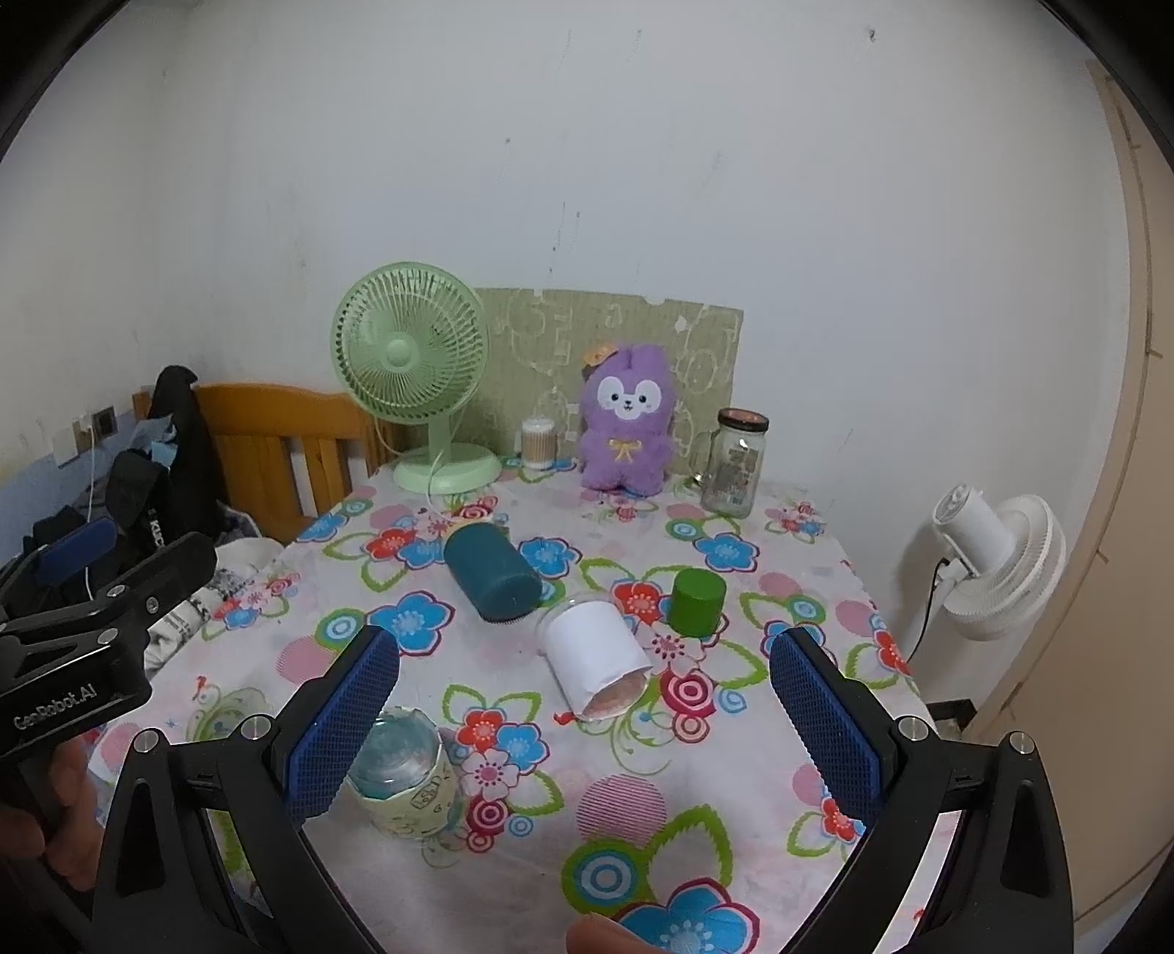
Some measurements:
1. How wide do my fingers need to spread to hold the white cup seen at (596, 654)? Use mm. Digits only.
65
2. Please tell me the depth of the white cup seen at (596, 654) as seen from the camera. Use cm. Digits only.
30.0
